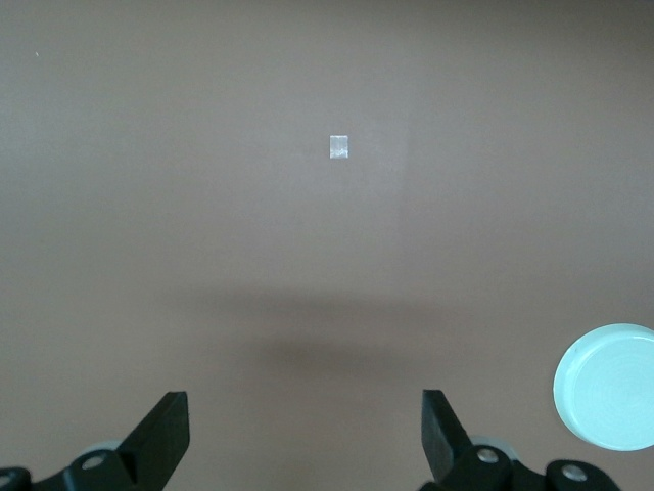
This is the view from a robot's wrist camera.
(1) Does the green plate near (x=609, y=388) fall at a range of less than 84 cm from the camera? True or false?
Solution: true
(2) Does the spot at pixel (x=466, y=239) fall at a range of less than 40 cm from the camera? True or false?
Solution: false
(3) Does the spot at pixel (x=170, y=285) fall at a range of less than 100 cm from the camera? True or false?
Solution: true
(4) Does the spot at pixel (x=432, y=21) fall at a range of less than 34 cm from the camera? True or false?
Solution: false
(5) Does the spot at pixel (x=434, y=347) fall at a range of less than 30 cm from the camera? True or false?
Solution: false
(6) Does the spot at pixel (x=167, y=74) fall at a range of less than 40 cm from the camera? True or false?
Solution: false
